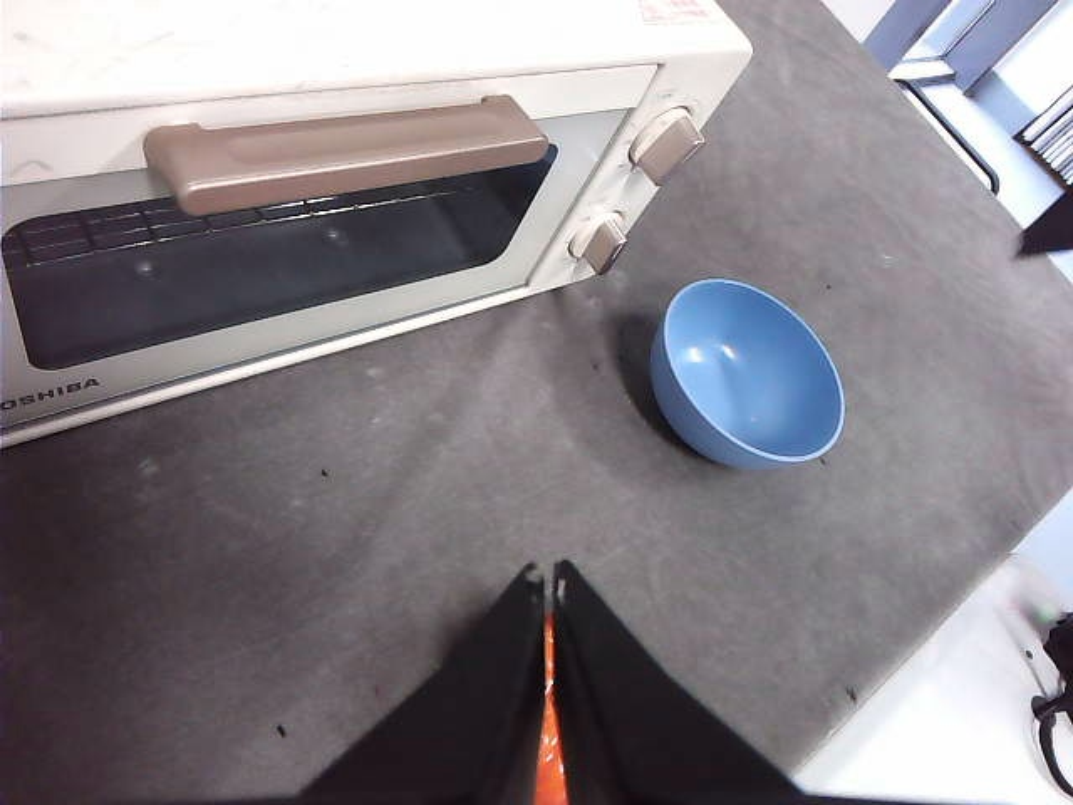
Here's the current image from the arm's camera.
Q1. Poking the bowl at (x=746, y=384) so it moves toward the image's vertical centre line: left or right side?
A1. right

Q2. If an object at the centre and the cream TOSHIBA steamer at (x=252, y=188) were listed from right to left, would the cream TOSHIBA steamer at (x=252, y=188) be listed after or before the centre object?
A2. after

